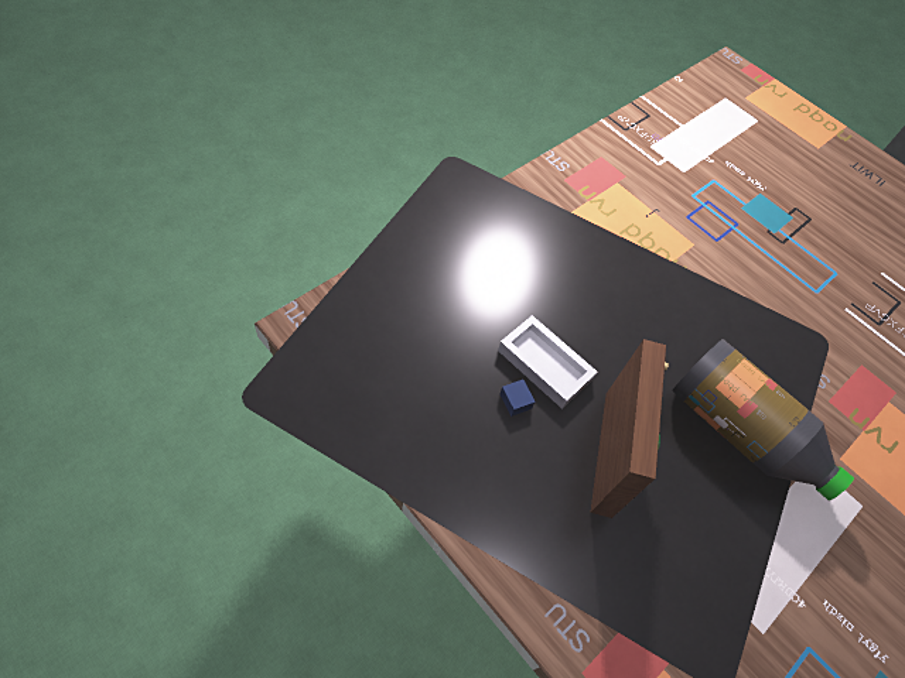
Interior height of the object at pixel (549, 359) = 0.4 inches
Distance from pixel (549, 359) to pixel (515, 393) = 2.3 inches
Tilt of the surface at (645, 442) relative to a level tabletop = 0 degrees
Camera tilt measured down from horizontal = 58 degrees
